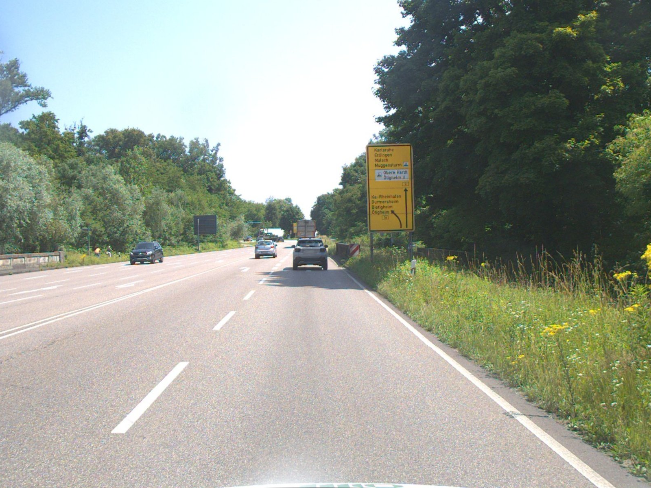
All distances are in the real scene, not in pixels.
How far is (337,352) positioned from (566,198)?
2045 cm

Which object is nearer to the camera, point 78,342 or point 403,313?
point 78,342

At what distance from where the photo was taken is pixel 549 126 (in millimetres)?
21912

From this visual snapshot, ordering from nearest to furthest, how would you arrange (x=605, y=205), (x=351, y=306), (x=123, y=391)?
1. (x=123, y=391)
2. (x=351, y=306)
3. (x=605, y=205)

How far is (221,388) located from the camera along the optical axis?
688cm

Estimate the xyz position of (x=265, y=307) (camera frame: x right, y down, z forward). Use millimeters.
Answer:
(-1395, 1402, 15298)

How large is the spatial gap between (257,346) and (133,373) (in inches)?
94.7

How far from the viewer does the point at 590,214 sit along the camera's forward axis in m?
26.5

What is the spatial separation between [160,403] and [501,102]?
19.2m

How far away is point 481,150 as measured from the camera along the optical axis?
24.2 metres

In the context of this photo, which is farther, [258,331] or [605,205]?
[605,205]

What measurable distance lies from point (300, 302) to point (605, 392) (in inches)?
434

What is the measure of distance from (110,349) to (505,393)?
5415 mm

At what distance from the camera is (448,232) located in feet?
171

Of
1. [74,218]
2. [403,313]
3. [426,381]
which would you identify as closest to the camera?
[426,381]

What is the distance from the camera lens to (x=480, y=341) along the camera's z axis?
9.36 metres

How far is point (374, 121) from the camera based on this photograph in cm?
3252

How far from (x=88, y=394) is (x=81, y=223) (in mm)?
67925

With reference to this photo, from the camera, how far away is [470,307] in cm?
1241

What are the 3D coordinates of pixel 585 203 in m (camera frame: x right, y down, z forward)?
(10.47, -1.58, 26.63)

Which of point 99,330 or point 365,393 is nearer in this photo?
point 365,393

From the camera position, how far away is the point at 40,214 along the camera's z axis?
203 ft

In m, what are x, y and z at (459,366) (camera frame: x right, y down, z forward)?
(1.68, 1.47, 8.31)
